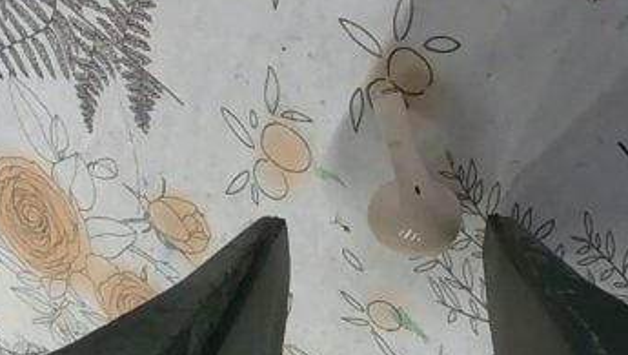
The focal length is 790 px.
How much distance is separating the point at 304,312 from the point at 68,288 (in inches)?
3.38

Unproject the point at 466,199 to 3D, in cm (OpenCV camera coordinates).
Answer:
(3.0, 0.4, 15.1)

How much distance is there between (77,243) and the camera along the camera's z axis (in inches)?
8.98

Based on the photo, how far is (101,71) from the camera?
19.2cm

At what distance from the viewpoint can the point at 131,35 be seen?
7.14 inches

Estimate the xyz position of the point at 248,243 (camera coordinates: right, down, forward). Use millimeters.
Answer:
(-10, 10, 130)

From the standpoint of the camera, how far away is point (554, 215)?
0.142 meters

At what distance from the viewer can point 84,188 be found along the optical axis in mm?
215

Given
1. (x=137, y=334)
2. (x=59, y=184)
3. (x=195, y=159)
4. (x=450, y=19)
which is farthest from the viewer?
(x=59, y=184)

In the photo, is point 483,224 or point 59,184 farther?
point 59,184

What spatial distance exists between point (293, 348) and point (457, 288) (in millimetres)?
53

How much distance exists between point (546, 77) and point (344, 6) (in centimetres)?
4.0

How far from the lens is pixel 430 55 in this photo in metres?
0.142

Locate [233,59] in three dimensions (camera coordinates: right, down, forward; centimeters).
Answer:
(-1.6, -2.5, 16.8)

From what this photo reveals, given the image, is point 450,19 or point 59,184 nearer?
point 450,19

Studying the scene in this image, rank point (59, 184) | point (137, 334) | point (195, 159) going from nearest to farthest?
point (137, 334) < point (195, 159) < point (59, 184)

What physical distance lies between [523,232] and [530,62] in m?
0.029

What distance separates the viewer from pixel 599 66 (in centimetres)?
12.6

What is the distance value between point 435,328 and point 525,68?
6.4 cm

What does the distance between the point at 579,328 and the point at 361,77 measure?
7.7 cm

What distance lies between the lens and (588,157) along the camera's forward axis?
5.26 inches

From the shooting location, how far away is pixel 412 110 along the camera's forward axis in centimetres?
15.0
